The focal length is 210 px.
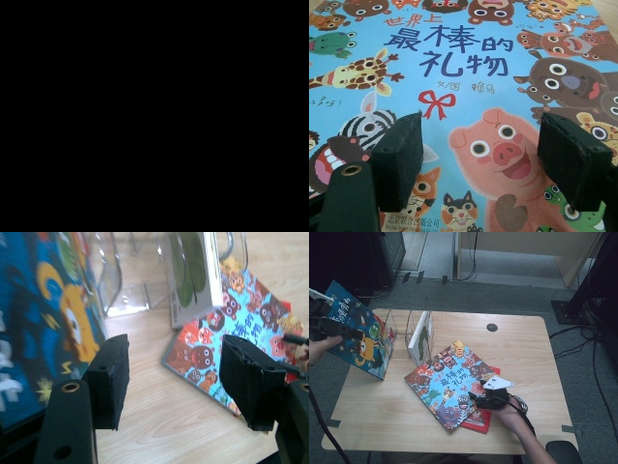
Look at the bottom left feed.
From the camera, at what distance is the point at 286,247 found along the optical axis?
0.52 metres

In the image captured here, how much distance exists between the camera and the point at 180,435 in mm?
354

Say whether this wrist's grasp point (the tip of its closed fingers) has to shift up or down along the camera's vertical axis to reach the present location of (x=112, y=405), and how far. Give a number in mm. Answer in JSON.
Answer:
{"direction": "down", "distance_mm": 19}

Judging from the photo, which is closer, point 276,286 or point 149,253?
point 149,253

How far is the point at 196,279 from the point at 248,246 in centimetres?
28.7

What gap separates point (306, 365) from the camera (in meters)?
0.46

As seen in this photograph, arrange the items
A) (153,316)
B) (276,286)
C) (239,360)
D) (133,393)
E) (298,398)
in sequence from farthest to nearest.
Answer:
(276,286) > (153,316) > (133,393) > (239,360) > (298,398)

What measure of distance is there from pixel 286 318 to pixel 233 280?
158 millimetres

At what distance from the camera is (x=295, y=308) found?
0.51 meters

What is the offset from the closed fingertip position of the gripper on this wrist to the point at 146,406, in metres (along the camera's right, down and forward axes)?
(-0.023, 0.092, 0.225)

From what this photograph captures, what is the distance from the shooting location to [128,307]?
1.131 ft

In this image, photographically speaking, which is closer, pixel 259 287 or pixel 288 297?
pixel 259 287

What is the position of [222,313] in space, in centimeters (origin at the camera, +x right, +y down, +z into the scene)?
(12.7, -6.4, 39.2)

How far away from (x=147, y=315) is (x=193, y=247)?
0.13 m

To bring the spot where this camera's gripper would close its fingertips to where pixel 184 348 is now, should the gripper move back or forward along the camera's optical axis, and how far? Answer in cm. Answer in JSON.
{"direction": "forward", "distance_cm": 24.0}

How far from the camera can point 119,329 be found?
33.4cm

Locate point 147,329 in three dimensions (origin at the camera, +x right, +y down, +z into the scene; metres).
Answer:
(-0.012, -0.032, 0.353)

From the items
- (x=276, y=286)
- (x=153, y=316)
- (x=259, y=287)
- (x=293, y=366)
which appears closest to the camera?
(x=153, y=316)

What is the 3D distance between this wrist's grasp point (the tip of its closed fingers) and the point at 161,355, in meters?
0.25

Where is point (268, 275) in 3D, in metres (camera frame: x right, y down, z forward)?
(0.264, -0.169, 0.484)

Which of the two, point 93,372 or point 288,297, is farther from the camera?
point 288,297

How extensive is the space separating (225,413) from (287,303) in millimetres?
302

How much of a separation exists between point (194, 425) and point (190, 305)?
0.21 m

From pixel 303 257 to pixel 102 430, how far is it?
633 millimetres

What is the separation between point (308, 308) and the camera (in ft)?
1.73

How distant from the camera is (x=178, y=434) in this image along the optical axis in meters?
0.35

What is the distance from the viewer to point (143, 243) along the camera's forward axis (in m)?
0.37
